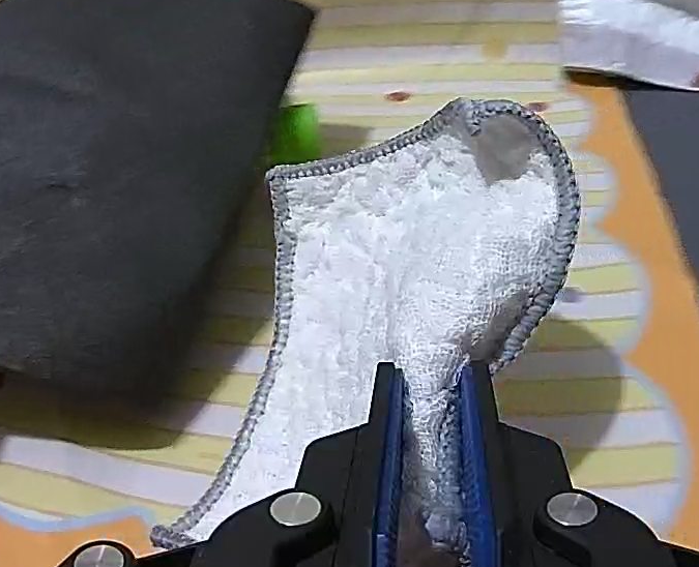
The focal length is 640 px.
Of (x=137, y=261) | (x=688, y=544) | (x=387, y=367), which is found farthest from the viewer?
(x=137, y=261)

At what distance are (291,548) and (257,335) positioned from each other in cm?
16.3

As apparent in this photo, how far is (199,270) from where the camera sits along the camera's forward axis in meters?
0.212

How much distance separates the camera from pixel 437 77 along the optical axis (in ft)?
1.239

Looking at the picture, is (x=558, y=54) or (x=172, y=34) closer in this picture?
(x=172, y=34)

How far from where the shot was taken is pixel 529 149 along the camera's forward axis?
0.473 ft

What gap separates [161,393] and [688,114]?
0.297 metres

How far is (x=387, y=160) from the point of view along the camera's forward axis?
172 millimetres

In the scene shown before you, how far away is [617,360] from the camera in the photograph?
8.00 inches

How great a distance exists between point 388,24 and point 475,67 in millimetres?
62

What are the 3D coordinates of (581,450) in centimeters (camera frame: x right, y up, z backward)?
(7.0, -5.3, -18.2)

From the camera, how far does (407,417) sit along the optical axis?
4.60 inches

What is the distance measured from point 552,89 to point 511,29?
5.1 cm

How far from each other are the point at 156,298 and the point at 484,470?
14.2 centimetres

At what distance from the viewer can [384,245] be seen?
0.538 feet

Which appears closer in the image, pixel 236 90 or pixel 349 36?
pixel 236 90

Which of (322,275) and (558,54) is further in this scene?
(558,54)

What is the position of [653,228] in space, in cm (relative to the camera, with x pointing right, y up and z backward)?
(12.7, 2.2, -24.6)

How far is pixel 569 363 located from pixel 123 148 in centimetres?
17.0

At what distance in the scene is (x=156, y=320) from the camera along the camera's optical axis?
207mm

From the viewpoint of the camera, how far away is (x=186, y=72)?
0.788ft

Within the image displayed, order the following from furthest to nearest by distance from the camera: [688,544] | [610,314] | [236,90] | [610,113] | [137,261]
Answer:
[610,113], [236,90], [610,314], [137,261], [688,544]

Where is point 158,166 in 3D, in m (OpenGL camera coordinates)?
(-0.066, 0.039, -0.211)
